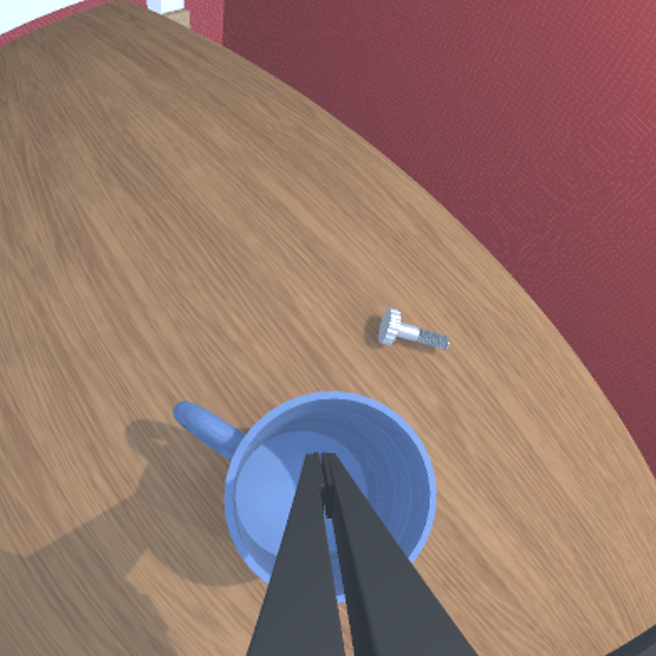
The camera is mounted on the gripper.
- Distance-wise, which is closer to the fingertips: the bolt located at <396, 328> or the mug located at <279, 460>? Tell me briefly.
- closer: the mug
- I need to line up with the surface at <623, 577>. How far sideways in centimeters? Round it. Tell me briefly.
- Estimate: 28 cm to the right.
- Along the approach vector, what's the offset from the TCP to the surface at <623, 577> in centimeters? Round it. Tell me briefly.
- About 4 cm.
